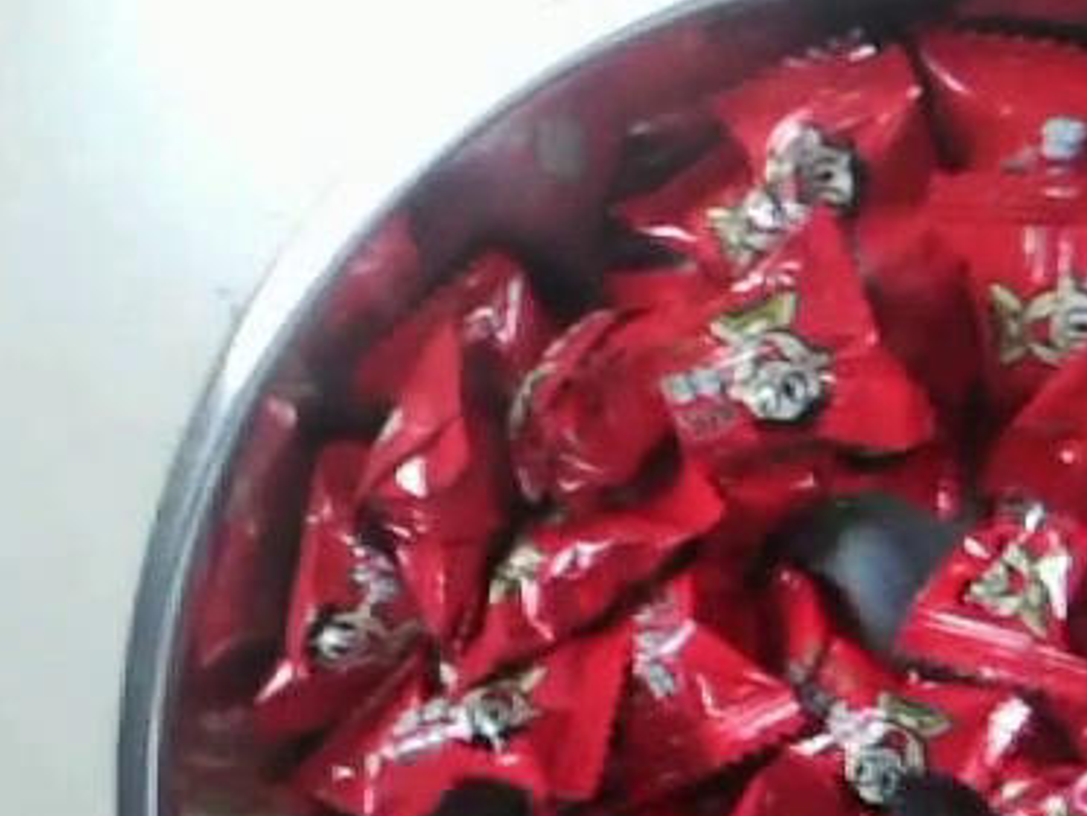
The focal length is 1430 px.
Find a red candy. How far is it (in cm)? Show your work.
Location: (1021, 103)
Endpoints: (1030, 167), (1045, 42)
Size in the image = √((1045 − 1030)² + (167 − 42)²) = 126 px
Actual size ≈ 1.4 cm
Distance from the camera = focal length × actual size / size in the image = 1430 × 1.4 / 126 = 15.9 cm
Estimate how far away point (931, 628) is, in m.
0.18
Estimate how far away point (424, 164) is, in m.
0.19
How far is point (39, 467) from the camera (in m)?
0.27
